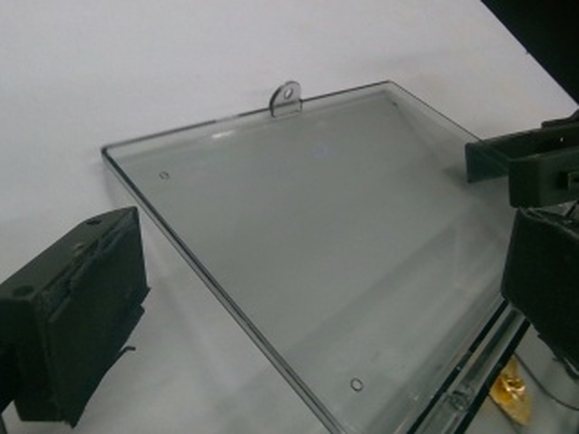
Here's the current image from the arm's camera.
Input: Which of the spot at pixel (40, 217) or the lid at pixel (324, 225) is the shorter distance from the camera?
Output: The spot at pixel (40, 217).
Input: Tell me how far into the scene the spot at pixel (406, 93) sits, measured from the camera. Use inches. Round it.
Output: 10in.
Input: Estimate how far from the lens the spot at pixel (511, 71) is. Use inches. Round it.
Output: 15in.
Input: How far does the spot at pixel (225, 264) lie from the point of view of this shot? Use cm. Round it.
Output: 14cm.
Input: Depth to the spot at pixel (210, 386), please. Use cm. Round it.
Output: 12cm.
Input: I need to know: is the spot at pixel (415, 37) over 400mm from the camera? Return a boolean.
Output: False
